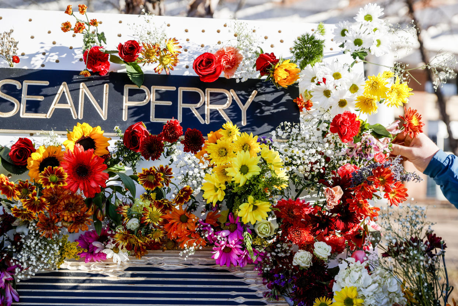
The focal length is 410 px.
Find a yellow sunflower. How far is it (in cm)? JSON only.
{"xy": [88, 139], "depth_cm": 82.2}
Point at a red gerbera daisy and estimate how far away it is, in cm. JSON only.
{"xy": [84, 171], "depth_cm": 77.5}
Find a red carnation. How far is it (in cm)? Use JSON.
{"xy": [345, 126], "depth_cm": 82.9}
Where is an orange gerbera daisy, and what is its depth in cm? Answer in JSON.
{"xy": [179, 222], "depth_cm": 83.3}
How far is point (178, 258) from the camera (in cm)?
88.0
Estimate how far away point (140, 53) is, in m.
0.958
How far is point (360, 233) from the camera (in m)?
0.858
